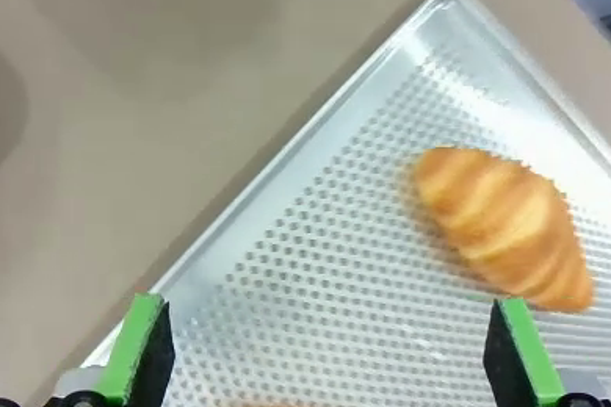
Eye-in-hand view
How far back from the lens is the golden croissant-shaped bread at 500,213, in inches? 11.7
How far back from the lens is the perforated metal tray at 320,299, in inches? 12.2
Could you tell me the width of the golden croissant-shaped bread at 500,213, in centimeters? 6.6
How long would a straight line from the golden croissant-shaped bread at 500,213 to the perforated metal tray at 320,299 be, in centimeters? 11.1
